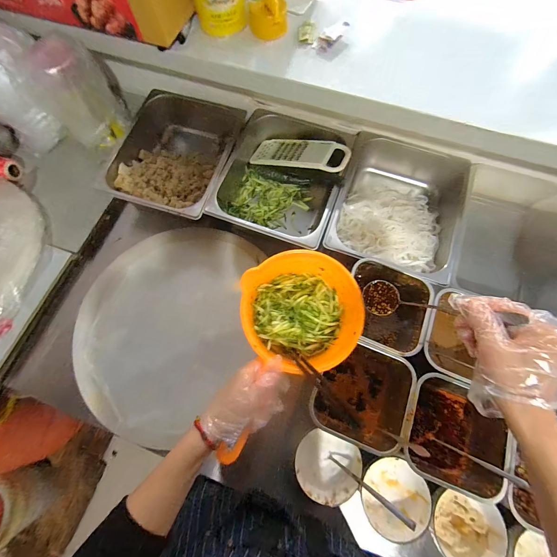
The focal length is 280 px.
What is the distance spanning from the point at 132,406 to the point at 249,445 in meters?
0.252

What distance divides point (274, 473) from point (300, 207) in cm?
59.0

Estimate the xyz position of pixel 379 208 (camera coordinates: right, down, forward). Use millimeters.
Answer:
(228, -157, 627)

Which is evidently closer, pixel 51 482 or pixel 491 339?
pixel 491 339

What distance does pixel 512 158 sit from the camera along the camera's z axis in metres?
0.596

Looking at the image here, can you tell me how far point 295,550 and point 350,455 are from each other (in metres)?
0.178

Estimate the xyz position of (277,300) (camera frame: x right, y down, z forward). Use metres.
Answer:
(-0.001, 0.037, 0.480)

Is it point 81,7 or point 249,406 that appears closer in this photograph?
point 249,406

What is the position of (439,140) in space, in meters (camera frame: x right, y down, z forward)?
(0.376, -0.323, 0.643)

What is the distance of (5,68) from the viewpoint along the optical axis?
0.584m

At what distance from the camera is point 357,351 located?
57.9cm

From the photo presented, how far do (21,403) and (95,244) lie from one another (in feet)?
1.877

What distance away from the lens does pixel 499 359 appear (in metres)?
0.249

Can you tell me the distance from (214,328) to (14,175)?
2.113 ft

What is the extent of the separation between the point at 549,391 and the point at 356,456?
35.0cm

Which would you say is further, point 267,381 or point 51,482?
point 51,482

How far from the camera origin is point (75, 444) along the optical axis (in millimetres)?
1264

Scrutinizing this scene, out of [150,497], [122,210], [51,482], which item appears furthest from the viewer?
[51,482]

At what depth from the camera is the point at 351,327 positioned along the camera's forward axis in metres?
0.439

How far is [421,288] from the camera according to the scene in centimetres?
55.0

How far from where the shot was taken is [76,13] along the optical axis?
0.532m

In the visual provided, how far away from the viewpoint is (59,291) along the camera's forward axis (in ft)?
2.158

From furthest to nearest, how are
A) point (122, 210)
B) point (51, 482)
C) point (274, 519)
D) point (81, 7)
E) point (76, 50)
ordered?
point (51, 482) → point (122, 210) → point (76, 50) → point (81, 7) → point (274, 519)
